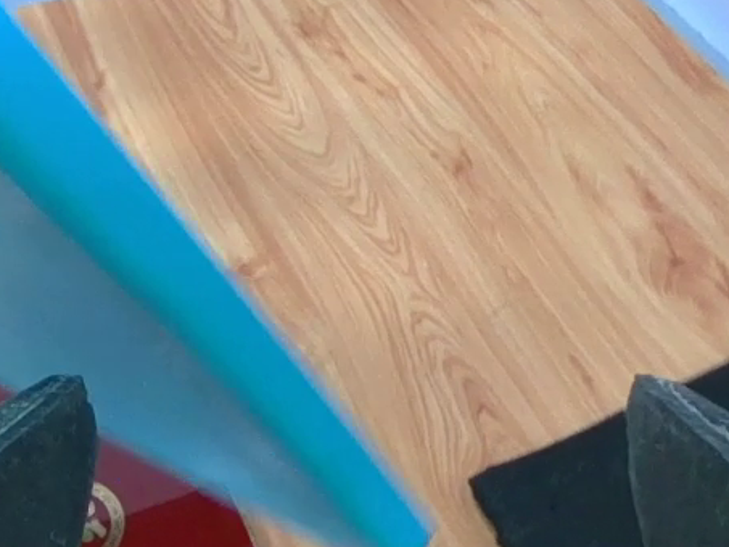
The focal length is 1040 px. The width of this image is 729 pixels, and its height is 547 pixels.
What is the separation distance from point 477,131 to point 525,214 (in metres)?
0.085

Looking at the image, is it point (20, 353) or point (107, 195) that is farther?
point (20, 353)

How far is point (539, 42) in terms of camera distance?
81.9 cm

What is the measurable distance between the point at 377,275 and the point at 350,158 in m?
0.107

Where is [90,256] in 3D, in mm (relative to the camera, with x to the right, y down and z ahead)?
(-41, -3, 156)

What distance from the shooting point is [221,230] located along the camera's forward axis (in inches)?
26.27

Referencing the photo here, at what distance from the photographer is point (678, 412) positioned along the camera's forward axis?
0.410ft

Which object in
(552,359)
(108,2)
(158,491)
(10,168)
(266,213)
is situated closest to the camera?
(10,168)

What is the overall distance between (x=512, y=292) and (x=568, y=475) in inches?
5.40

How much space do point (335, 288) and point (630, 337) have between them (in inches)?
7.17

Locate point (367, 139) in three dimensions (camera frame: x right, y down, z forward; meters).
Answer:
(0.002, -0.094, 0.732)

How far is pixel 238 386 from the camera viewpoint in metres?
0.176

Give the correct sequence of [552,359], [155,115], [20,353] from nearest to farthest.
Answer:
[20,353] < [552,359] < [155,115]

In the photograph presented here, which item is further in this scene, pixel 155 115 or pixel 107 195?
pixel 155 115

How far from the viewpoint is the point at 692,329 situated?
25.16 inches

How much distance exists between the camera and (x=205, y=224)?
67.1cm

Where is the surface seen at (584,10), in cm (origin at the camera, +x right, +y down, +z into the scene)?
(18.1, -21.6, 85.3)

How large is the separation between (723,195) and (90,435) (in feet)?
2.112

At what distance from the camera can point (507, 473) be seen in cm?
54.9

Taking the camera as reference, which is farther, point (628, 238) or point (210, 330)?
point (628, 238)

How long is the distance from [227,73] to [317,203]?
0.488 ft

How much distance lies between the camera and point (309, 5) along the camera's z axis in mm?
832

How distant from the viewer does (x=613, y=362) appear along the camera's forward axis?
2.028 ft
